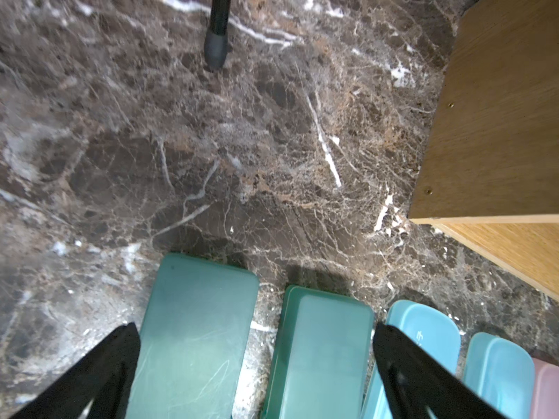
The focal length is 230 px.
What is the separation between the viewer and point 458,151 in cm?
23.0

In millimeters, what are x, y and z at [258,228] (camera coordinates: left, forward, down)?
(19, 195, 14)

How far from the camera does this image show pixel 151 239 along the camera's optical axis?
6.53 inches

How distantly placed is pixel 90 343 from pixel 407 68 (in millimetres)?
372

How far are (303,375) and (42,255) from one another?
193mm

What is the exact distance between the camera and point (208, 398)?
0.485 ft

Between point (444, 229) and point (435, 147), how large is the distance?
7.9 cm

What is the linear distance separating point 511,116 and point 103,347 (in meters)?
0.296

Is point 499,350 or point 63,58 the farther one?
point 499,350

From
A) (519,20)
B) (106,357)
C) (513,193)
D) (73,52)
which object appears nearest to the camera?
(106,357)

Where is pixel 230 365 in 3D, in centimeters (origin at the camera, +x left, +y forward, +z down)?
(3.3, 15.4, 9.5)

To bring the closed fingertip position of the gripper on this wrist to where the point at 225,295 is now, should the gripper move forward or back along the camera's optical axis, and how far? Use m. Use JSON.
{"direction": "forward", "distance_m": 0.060}

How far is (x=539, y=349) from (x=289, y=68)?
41.3 centimetres

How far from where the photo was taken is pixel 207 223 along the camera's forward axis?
0.593 feet

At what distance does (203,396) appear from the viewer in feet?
0.482

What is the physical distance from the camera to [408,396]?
0.286ft

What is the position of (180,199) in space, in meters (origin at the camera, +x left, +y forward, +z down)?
(0.077, 0.175, -0.007)

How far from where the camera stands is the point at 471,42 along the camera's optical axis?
0.274m

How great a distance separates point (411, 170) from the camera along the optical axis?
10.19 inches

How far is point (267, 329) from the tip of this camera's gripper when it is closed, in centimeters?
10.5

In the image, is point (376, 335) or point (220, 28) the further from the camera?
point (220, 28)

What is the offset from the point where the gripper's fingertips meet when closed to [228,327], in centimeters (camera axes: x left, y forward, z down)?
(2.7, 5.9, 2.5)

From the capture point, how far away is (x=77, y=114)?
154mm

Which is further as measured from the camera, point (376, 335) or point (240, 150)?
point (240, 150)

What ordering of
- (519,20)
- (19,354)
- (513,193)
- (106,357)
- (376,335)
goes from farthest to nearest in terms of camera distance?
(519,20) > (513,193) > (19,354) > (376,335) > (106,357)

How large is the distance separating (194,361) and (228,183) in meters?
0.118

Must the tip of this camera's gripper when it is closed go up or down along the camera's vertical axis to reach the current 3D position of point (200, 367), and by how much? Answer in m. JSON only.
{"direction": "down", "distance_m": 0.045}
